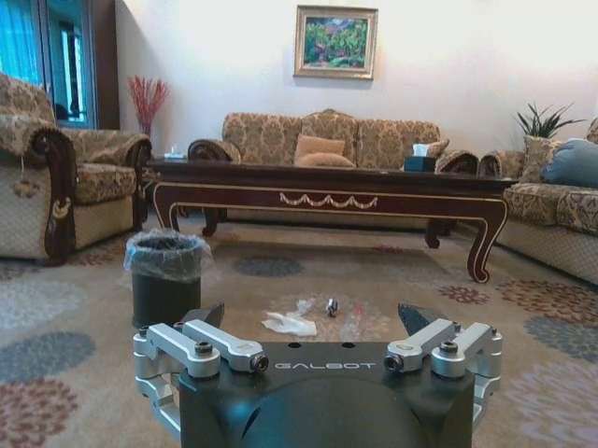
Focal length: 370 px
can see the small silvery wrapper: yes
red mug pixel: not visible
